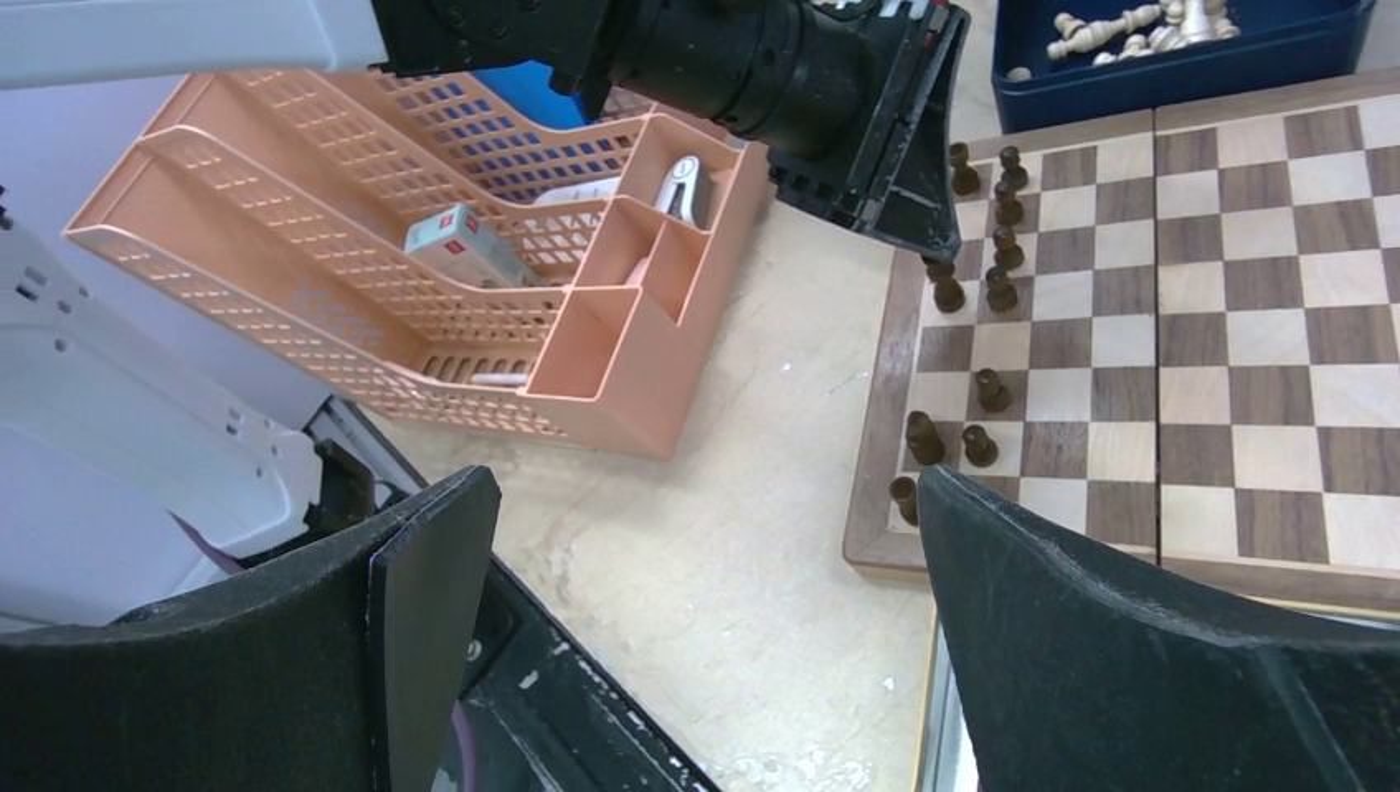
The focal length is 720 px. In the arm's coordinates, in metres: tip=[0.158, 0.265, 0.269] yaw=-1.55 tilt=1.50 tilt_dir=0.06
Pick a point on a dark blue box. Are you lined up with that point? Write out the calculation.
Dark blue box: pixel (1300, 40)
Going straight down, the gripper lands at: (955, 697)
Error right in the picture ≈ 0.238 m
Error up in the picture ≈ 0.291 m
Picture right, in the arm's axes = (cos(yaw), sin(yaw)) = (cos(-1.55), sin(-1.55)) = (0.021, -1.000)
Picture up, in the arm's axes = (-sin(yaw), cos(yaw)) = (1.000, 0.021)
Move = error right × picture right + error up × picture up = 0.238 × (0.021, -1.000) + 0.291 × (1.000, 0.021) = (0.296, -0.232) m
New position = tip + move = (0.158, 0.265) + (0.296, -0.232) = (0.454, 0.033) m
Distance to move = √(0.296² + (-0.232)²) = 0.376 m
Lined up (within 0.02 m)? 0.376 ≥ 0.02, so no
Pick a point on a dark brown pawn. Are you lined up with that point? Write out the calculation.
Dark brown pawn: pixel (979, 446)
Going straight down, the gripper lands at: (955, 697)
Error right in the picture ≈ 0.036 m
Error up in the picture ≈ 0.110 m
Picture right, in the arm's axes = (cos(yaw), sin(yaw)) = (cos(-1.55), sin(-1.55)) = (0.021, -1.000)
Picture up, in the arm's axes = (-sin(yaw), cos(yaw)) = (1.000, 0.021)
Move = error right × picture right + error up × picture up = 0.036 × (0.021, -1.000) + 0.110 × (1.000, 0.021) = (0.111, -0.034) m
New position = tip + move = (0.158, 0.265) + (0.111, -0.034) = (0.269, 0.231) m
Distance to move = √(0.111² + (-0.034)²) = 0.116 m
Lined up (within 0.02 m)? 0.116 ≥ 0.02, so no
